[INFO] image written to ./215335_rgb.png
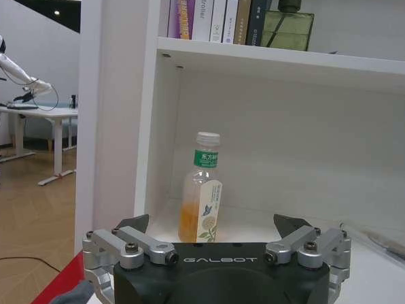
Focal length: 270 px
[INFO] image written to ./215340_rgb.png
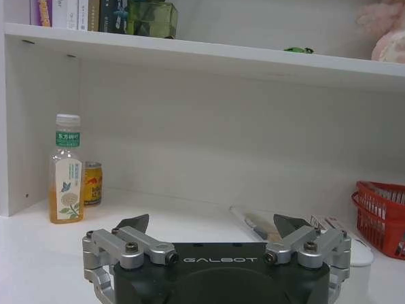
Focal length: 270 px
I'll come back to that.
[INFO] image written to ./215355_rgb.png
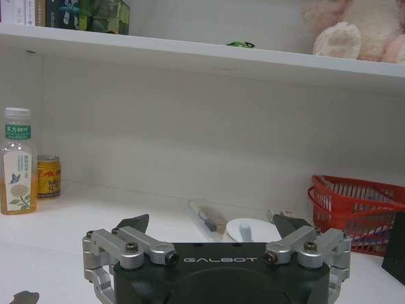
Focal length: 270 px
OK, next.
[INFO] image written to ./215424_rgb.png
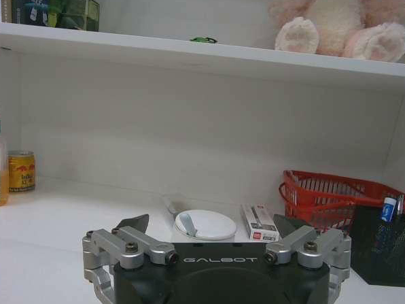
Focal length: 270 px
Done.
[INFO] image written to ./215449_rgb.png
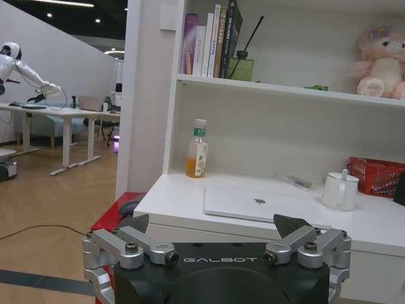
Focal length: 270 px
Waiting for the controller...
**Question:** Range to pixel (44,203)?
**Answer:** 230.9 centimeters

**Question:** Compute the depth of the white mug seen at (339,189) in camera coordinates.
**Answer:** 77.4 centimeters

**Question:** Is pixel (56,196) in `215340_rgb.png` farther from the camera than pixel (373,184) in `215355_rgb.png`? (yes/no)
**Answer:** No

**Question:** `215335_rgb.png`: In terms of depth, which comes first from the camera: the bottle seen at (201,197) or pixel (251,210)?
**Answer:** The bottle seen at (201,197)

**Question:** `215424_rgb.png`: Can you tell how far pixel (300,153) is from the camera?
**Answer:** 67.2 centimeters

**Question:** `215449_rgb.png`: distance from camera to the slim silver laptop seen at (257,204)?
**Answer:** 71.2 centimeters

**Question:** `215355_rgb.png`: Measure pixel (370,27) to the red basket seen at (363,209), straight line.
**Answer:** 33.3 centimeters

